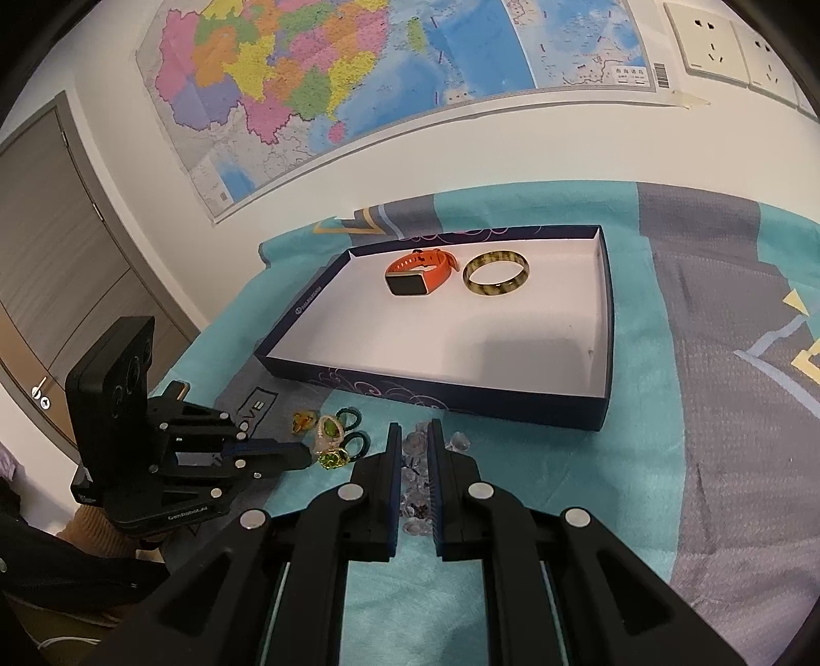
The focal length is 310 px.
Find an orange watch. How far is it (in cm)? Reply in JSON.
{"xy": [405, 276], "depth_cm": 28.5}
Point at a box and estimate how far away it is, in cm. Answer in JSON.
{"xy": [528, 354], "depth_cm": 20.3}
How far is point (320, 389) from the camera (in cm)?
25.9
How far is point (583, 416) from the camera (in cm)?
14.3
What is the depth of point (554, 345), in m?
0.20
